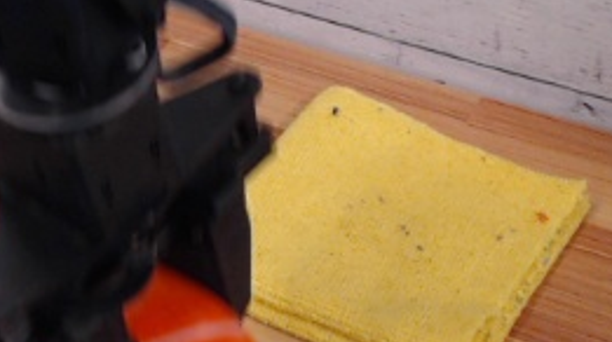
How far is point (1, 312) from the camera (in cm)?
33.2
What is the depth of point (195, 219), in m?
0.368
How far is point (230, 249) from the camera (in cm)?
37.5
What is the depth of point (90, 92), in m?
0.305
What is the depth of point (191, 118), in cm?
36.2
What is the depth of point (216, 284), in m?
0.387
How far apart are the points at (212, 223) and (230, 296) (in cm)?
3.2
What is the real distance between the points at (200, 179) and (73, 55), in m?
0.077
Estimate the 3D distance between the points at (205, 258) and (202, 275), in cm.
1.0
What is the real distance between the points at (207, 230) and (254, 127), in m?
0.033
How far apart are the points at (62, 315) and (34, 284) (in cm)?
1.4
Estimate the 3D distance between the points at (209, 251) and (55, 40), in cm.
9.7
